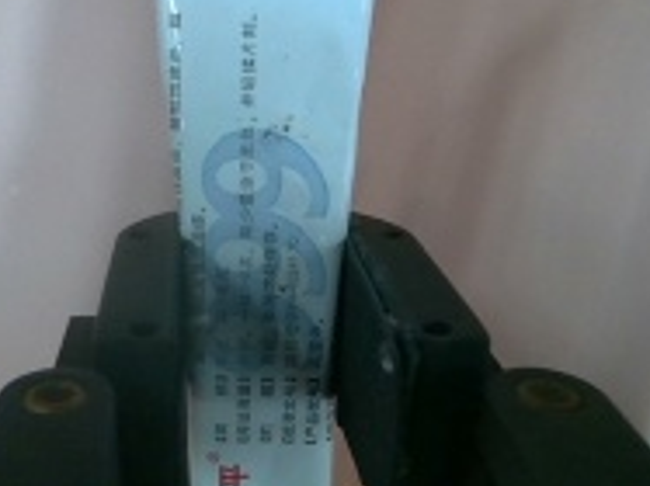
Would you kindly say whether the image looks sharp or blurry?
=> The image looks rather blurry and low in resolution.
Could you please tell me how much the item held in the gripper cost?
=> The photo doesn't show what the item cost, so I can't tell.
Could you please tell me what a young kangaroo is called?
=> A young kangaroo is called a joey.
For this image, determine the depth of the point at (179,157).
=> 9.1 cm
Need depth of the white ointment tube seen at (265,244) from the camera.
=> 9.5 cm
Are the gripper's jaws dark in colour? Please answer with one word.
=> Yes
